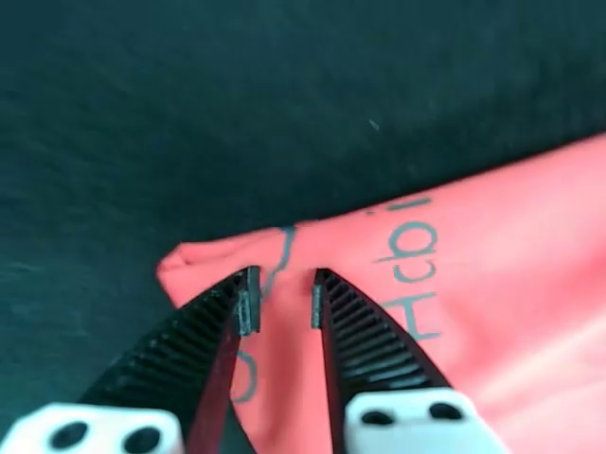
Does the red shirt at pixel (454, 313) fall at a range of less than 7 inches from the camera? yes
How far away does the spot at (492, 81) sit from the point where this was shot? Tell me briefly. That's 4.4 inches.
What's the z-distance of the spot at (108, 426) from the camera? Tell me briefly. 2.8 inches, roughly.
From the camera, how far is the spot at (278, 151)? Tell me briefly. That's 4.8 inches.
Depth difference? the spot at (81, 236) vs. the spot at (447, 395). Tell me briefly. About 1.9 inches further away.
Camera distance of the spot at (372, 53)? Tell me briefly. Approximately 4.3 inches.
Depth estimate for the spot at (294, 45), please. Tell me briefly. About 4.3 inches.
